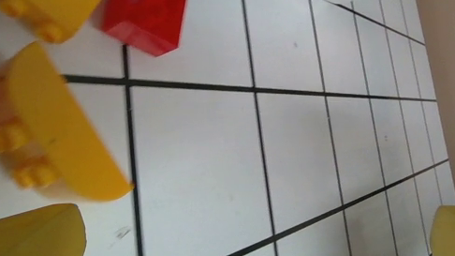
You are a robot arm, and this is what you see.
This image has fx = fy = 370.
Q1. If the arm must approach the red lego at (144, 13) from the side without crossing over the curved yellow brick at (25, 93) in the image, should it come from the right or left? Answer in JSON.
A1. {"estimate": "right"}

Q2. Would `dist(the red lego at (144, 13)) < dist(the curved yellow brick at (25, 93))` evaluate to true, with dist measured from the camera? Answer in JSON.
A2. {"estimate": "no"}

Q3. Suppose the photo fades out column by column, beginning on the left. Is the curved yellow brick at (25, 93) gone before the middle of the picture? Answer in JSON.
A3. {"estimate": "yes"}

